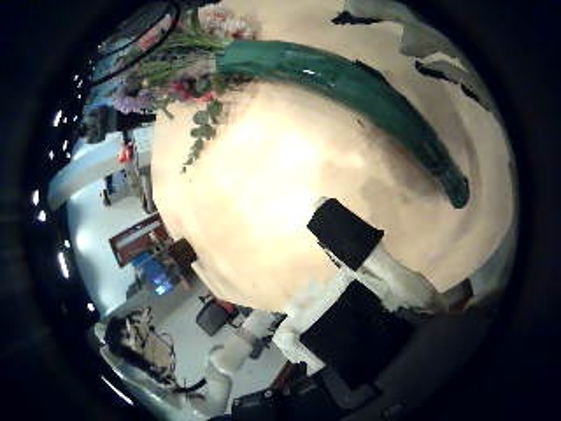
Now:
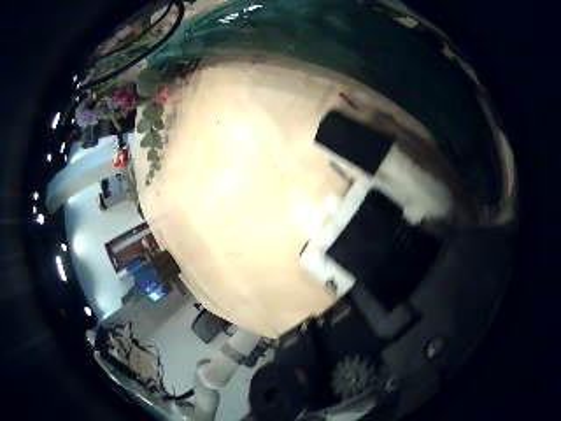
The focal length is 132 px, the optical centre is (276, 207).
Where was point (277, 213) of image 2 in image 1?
[317, 187]
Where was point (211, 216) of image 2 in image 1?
[257, 195]
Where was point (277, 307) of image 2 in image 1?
[304, 270]
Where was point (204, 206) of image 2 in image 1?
[251, 187]
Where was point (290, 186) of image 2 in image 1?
[326, 170]
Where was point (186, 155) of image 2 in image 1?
[238, 147]
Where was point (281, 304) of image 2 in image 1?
[308, 265]
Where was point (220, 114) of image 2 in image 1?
[277, 121]
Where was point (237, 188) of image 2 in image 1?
[288, 172]
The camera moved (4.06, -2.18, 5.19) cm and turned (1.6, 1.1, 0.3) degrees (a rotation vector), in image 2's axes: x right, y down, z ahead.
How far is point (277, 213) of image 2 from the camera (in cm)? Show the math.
Same point in image 1: (317, 187)
Lens distortion: small
Corrected for the turn = (317, 187) rotated by (-1.6, -1.1, -0.3) degrees = (314, 191)
Parallax in x = 314 - 277 = 37 px
Pixels from centre = 314 - 276 = 38 px
Depth = (focal length * move right - pixels from centre * move ahead) / parallax = (132 * 4.06 - 38 * 5.19) / 37 = (535.92 - 197.22) / 37 = 338.7 / 37 = 9.2 cm
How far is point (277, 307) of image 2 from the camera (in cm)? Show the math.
Same point in image 1: (304, 270)
Lens distortion: too large to triangulate
Depth by eye: about 14.5 cm
